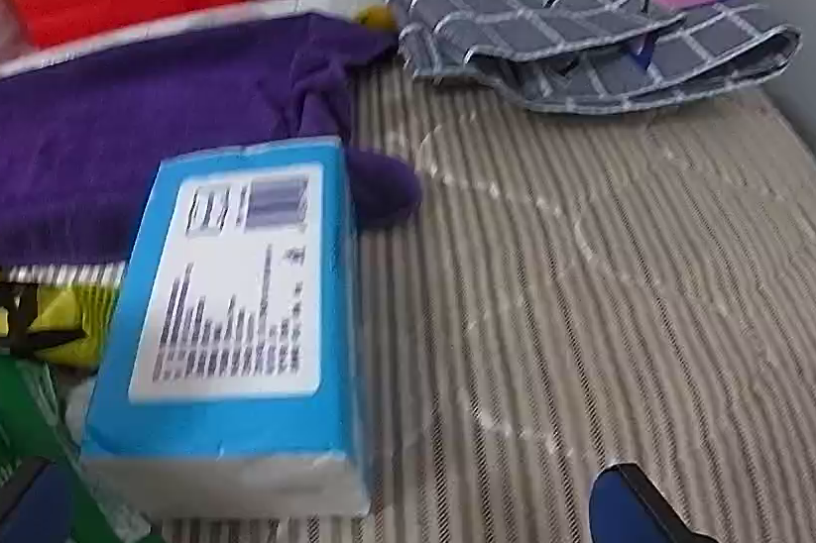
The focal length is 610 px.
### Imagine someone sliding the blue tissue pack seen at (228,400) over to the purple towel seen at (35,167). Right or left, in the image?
Left.

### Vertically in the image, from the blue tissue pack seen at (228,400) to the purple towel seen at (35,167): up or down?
Up.

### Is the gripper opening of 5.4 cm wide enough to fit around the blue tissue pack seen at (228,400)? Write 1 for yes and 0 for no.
0

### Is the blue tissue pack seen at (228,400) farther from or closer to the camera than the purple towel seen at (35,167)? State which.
Closer.

